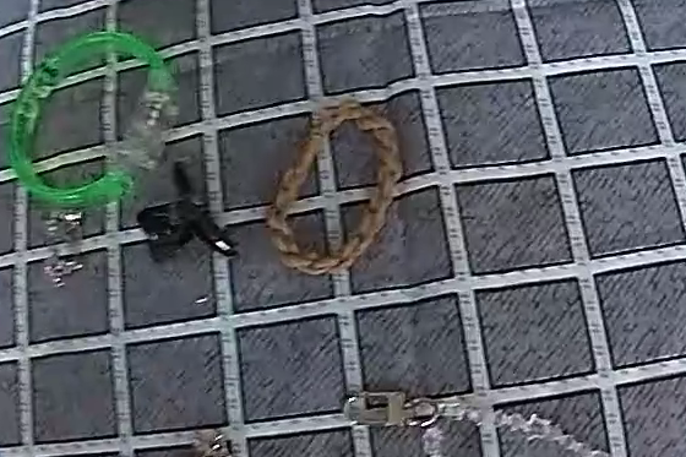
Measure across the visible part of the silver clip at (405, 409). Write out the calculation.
Real size ≈ 3.3 cm
Endpoints: (343, 409), (439, 409)
Size in the image = 439 - 343 = 96 px
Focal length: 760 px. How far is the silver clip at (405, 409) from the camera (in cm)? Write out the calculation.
Depth = focal length × real size / size in the image = 760 × 3.3 / 96 = 26.1 cm
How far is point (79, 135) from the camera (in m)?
0.29
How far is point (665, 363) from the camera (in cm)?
24.5
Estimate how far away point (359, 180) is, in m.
0.27
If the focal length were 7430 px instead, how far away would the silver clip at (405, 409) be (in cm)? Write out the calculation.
Depth = focal length × real size / size in the image = 7430 × 3.3 / 96 = 255.4 cm
